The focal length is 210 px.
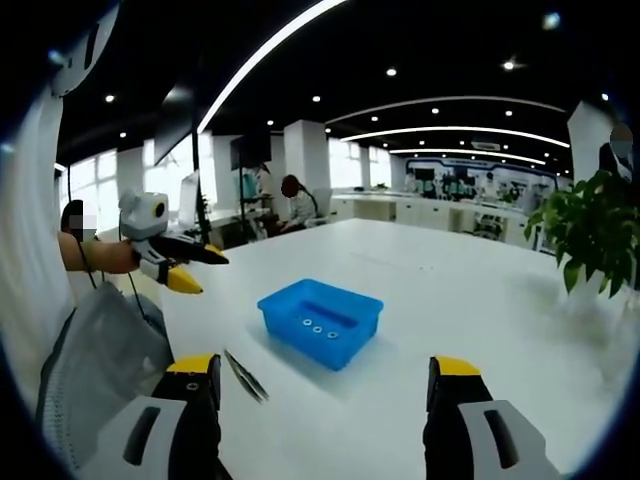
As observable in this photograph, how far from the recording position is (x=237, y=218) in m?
2.089

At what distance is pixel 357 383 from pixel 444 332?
17.6cm

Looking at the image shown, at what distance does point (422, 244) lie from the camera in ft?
2.490

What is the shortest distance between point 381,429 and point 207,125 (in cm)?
489.9

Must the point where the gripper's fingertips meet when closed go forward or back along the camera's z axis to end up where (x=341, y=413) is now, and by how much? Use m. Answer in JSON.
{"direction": "forward", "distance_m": 0.060}

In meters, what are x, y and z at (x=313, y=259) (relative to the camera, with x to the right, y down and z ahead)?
(-0.029, 0.011, 0.661)

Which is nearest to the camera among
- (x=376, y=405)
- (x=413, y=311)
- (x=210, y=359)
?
(x=210, y=359)

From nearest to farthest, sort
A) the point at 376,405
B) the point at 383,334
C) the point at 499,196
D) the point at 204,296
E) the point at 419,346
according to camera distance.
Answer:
the point at 376,405 < the point at 419,346 < the point at 383,334 < the point at 204,296 < the point at 499,196

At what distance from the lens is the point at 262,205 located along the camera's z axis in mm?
2419

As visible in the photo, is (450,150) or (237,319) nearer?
(237,319)

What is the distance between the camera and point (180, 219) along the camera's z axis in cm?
88.4

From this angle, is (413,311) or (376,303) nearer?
(376,303)

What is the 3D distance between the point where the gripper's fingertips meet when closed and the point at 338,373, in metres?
0.151

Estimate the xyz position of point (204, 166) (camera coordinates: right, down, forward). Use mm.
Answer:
(-2437, -1847, 3567)

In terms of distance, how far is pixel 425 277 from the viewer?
488mm

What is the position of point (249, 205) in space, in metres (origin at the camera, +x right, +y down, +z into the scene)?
(-0.875, -0.604, 2.361)

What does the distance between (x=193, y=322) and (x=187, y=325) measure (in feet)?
0.048

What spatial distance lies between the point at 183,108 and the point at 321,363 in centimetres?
93.7

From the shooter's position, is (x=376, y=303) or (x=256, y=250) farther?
(x=256, y=250)

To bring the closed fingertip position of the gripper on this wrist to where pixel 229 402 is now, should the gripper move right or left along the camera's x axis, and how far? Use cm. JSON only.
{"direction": "left", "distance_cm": 11.7}

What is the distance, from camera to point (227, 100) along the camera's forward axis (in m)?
2.563

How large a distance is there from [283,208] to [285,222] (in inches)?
14.17

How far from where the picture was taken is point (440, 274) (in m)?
0.496

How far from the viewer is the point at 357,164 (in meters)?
5.451

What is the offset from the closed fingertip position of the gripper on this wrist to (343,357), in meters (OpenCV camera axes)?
(0.021, 0.064, 0.114)

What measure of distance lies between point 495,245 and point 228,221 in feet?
7.358

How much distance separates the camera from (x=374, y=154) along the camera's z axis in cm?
530.8
